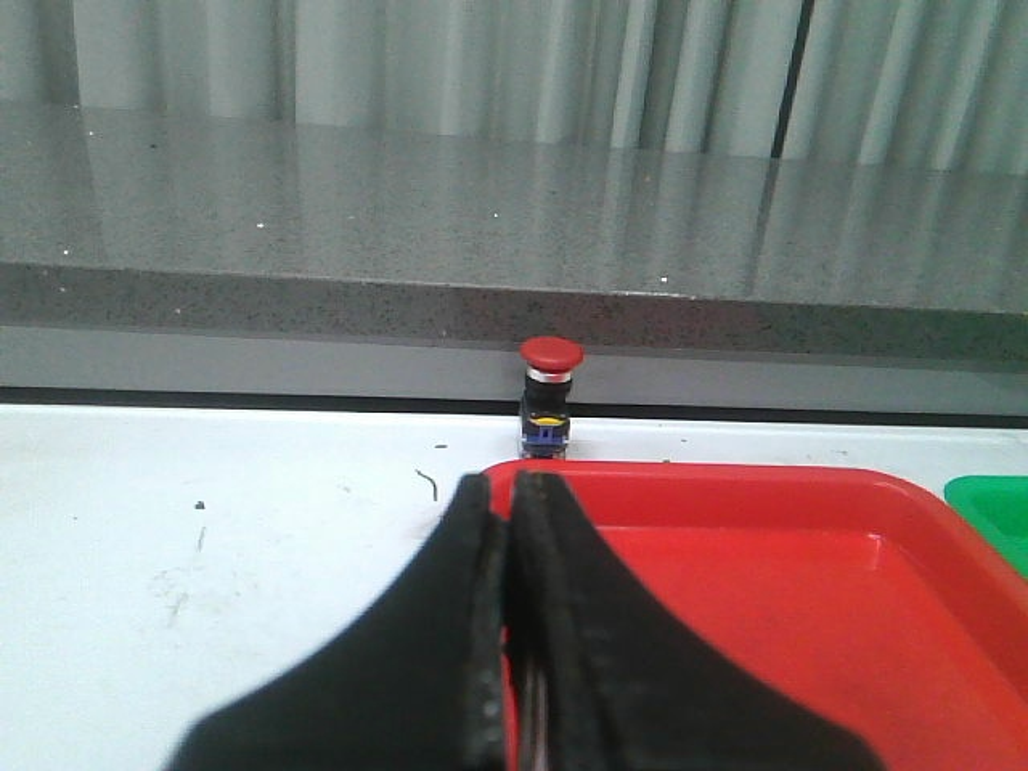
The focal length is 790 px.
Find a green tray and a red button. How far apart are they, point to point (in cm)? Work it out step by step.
Green tray: pixel (990, 501), depth ≈ 46.1 cm
Red button: pixel (551, 354), depth ≈ 47.5 cm
Difference in the image plane ≈ 26.7 cm
Depth difference = 47.5 − 46.1 = 1.4 cm
Distance = √(difference in the image plane² + depth difference²) = √(26.7² + 1.4²) = 26.7 cm
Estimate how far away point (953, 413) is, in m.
0.597
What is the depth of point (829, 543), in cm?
44.7
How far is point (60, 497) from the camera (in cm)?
42.7
